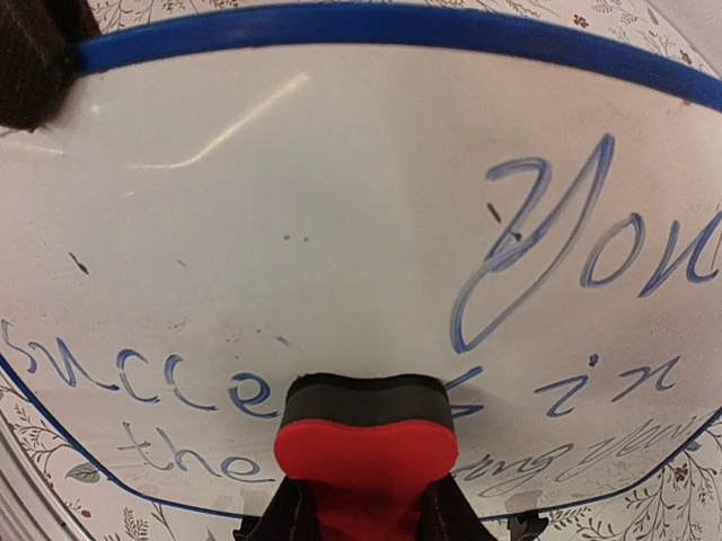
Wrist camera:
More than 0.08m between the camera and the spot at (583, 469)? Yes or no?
yes
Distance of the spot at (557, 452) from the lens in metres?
0.113m
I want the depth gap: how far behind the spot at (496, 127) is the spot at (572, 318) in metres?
0.023m
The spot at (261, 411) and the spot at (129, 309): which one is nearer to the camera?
the spot at (129, 309)
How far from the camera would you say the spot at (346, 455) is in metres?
0.069m
